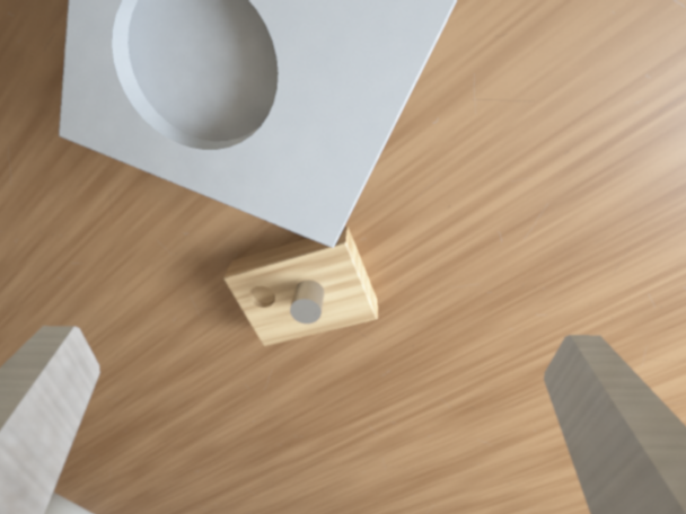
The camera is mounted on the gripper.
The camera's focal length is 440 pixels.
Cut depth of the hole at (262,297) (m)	0.004 m
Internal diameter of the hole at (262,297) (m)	0.014 m
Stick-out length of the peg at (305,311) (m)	0.016 m
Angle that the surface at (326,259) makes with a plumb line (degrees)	90°
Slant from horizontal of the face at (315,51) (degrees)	0°
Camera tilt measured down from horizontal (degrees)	59°
